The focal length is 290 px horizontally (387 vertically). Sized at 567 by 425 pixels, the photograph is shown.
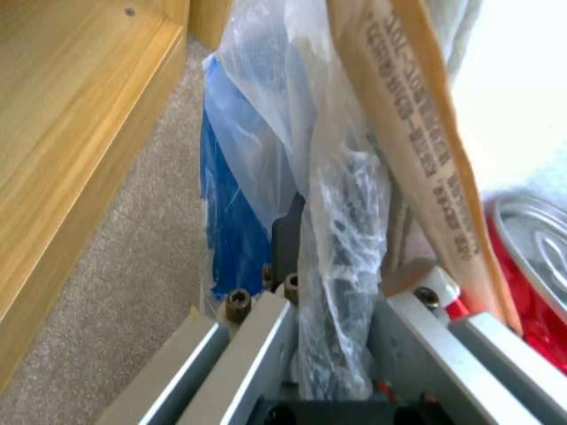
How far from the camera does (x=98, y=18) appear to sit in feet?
1.398

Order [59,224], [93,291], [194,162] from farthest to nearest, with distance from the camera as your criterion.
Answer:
[194,162], [93,291], [59,224]

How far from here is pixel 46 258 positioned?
1.005ft

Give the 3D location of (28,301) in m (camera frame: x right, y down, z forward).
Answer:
(-0.269, 0.069, 0.301)

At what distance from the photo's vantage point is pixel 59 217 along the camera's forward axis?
313 mm

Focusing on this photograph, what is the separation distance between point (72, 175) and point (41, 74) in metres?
0.120

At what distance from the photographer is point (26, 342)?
32.9cm

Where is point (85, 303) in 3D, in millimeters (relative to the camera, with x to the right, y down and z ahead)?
(-257, 87, 372)

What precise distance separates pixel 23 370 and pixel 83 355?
5.8 centimetres

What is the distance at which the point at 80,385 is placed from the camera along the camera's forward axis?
0.344 metres

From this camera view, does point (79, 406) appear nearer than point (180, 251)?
Yes

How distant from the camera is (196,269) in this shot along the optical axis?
0.440 metres

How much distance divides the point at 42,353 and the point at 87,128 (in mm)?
210

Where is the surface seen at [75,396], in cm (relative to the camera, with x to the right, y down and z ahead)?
(-24.7, 16.3, 34.0)

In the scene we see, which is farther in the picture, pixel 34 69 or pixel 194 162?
pixel 194 162

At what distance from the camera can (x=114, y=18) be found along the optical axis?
1.439 ft

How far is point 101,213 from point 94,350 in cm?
13.8

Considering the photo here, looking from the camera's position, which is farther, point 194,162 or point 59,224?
point 194,162

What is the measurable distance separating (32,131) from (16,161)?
33mm

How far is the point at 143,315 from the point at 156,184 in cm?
15.5

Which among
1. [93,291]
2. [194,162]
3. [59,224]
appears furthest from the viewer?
[194,162]

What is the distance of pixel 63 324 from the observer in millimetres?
357

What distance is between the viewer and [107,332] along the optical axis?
372 mm
